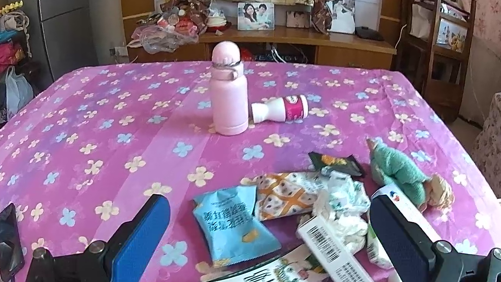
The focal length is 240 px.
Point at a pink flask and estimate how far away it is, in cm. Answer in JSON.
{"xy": [229, 83], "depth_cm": 38.2}
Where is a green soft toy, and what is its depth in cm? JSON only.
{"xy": [391, 166], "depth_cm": 30.9}
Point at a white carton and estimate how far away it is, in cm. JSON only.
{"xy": [344, 269], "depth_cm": 17.5}
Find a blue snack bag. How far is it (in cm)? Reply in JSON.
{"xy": [235, 237], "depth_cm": 24.6}
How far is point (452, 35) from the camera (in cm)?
108.7
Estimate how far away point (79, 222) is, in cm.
24.6
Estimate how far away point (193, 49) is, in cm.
139.9
